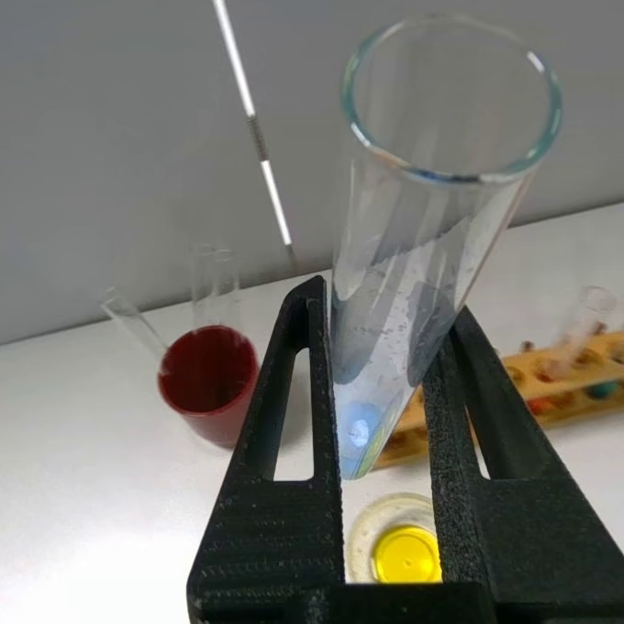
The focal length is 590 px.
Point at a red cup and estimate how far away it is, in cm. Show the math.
Location: (209, 360)
Edge pixels: (191, 427), (222, 326)
Apparent size = sqrt((222 - 191)^2 + (427 - 326)^2) = 106 px
Actual size ≈ 8.9 cm
Depth = focal length * actual size / apparent size = 590 * 8.9 / 106 = 49.5 cm
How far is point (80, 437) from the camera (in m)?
0.57
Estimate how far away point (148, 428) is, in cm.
56.8
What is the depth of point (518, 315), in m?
0.58
